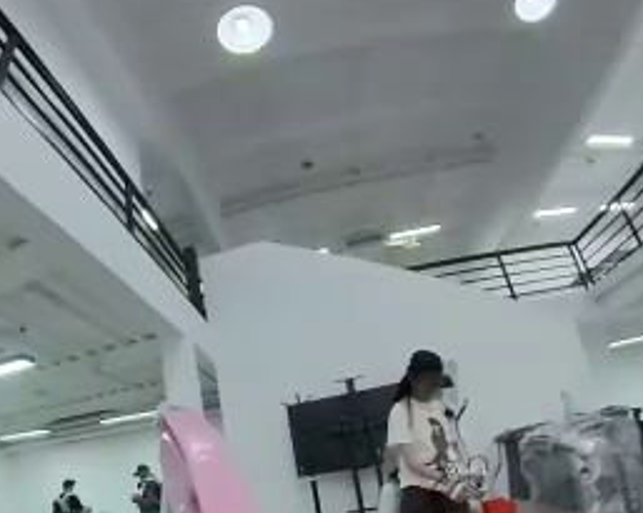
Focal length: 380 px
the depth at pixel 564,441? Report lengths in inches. 73.6 in
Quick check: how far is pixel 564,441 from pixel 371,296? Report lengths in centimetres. 197.3 cm
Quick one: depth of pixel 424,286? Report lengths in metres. 3.550 m
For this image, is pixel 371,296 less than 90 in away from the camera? no
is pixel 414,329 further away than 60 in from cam yes
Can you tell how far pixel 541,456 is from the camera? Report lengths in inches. 77.2 in
